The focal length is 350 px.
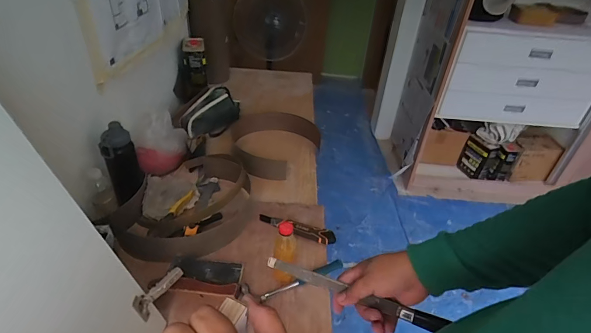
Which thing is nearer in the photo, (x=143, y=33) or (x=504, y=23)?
(x=143, y=33)

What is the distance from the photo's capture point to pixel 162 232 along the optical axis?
36.81 inches

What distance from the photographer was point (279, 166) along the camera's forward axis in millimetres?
1150

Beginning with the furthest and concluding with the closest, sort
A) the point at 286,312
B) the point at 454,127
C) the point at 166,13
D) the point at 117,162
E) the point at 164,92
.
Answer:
the point at 454,127, the point at 164,92, the point at 166,13, the point at 117,162, the point at 286,312

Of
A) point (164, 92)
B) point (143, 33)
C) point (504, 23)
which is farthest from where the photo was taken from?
point (504, 23)

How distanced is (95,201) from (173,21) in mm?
767

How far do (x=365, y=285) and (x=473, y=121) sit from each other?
1.70 m

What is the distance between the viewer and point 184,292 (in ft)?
2.49

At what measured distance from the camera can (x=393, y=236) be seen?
1.78 metres

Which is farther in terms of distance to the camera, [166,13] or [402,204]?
[402,204]

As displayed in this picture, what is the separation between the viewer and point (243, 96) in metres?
1.78

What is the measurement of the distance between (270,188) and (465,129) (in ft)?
4.47

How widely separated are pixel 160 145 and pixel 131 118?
115 millimetres

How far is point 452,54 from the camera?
1.55 m

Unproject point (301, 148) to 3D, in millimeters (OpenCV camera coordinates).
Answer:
(22, -71, 1395)

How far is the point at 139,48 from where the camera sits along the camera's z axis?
1.07 meters

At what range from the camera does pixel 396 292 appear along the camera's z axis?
1.492ft

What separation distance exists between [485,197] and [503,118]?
470 mm

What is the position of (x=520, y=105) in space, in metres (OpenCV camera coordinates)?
(1.131, -0.307, 1.755)

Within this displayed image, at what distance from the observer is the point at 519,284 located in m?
0.41

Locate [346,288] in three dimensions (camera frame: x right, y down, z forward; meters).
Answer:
(0.074, 0.177, 0.507)

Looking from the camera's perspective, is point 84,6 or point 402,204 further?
point 402,204

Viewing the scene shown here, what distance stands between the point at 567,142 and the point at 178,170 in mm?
2074
